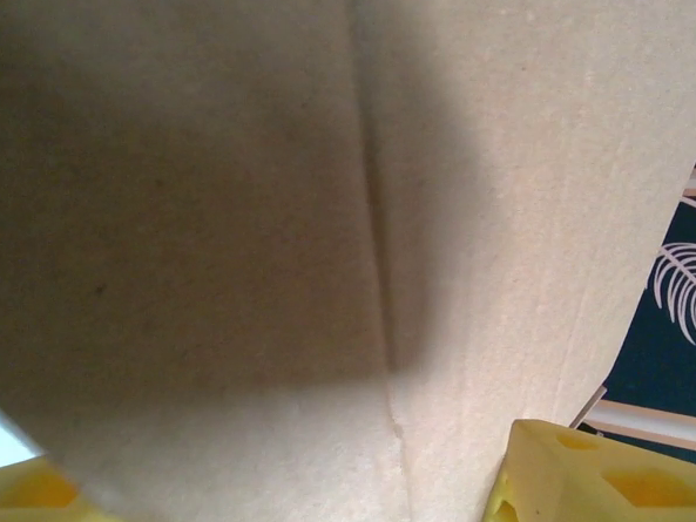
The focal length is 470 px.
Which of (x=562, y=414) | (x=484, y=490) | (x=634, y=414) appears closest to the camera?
(x=484, y=490)

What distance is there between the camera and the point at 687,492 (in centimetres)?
6.6

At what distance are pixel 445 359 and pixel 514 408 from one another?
7.1 centimetres

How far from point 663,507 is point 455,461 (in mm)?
96

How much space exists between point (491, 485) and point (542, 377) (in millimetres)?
50

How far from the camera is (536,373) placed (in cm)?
17.3

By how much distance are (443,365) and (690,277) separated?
2.293 ft

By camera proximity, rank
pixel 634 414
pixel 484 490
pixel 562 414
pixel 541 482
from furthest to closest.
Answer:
pixel 634 414 → pixel 562 414 → pixel 484 490 → pixel 541 482

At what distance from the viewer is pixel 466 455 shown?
155 mm

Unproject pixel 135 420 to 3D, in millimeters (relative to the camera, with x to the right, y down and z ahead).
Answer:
(-31, 23, 66)

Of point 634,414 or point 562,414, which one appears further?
point 634,414

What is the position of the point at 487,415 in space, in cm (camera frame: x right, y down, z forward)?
(4.6, 5.1, 15.3)

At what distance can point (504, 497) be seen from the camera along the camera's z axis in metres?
0.187

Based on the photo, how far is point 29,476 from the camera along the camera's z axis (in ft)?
0.217

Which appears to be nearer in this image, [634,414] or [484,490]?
[484,490]

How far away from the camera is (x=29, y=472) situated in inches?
2.62

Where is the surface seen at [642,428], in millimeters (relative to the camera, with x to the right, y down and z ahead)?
(401, 228, 623)

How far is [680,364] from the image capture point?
2.062 ft

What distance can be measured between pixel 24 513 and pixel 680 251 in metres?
0.796

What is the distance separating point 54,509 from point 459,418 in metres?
0.108

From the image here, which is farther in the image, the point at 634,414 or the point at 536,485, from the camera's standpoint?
the point at 634,414

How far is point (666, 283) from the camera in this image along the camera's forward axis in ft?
2.164

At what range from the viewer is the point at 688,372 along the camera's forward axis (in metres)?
0.621
